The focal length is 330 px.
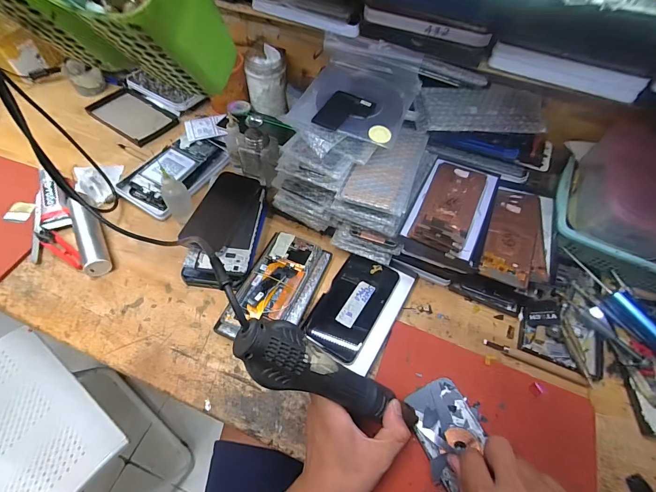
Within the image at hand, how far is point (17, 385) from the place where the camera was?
645 millimetres

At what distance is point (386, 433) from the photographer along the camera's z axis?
1.017ft

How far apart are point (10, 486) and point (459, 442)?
28.98 inches

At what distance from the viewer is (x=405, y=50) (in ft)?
1.500

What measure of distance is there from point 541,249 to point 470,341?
162 mm

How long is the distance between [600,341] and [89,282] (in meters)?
0.688

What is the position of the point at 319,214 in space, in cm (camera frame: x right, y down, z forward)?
(-1.2, -4.6, 47.6)

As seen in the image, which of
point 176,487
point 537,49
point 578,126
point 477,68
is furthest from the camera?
point 176,487

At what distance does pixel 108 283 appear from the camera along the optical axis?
1.546 feet

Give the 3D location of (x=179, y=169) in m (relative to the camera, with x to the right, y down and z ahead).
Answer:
(-0.257, -0.132, 0.572)

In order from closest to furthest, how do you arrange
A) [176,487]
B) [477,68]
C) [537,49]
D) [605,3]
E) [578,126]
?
[605,3]
[537,49]
[477,68]
[578,126]
[176,487]

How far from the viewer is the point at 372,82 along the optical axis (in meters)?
0.480

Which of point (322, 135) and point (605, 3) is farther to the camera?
point (322, 135)

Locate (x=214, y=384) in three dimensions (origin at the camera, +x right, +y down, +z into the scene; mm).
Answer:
(-138, 168, 402)

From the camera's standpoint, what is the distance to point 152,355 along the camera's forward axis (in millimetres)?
418

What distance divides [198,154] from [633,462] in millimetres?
734

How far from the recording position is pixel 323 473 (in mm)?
305

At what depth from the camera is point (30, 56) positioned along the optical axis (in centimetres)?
69.3

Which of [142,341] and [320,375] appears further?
[142,341]

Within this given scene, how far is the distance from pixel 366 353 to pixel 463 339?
0.134 metres

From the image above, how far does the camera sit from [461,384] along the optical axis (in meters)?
0.407

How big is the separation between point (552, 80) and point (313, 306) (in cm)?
42.8

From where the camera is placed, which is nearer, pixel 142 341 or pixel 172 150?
pixel 142 341
